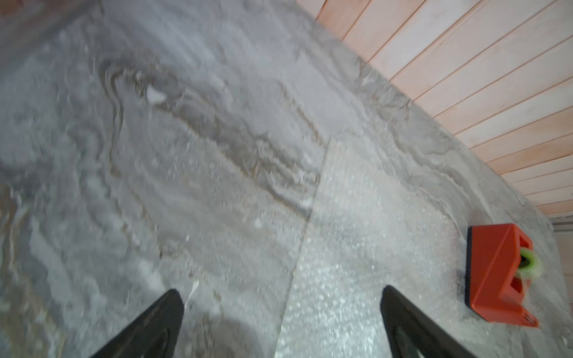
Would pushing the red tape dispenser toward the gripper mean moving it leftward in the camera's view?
Yes
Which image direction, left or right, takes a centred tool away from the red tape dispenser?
Left
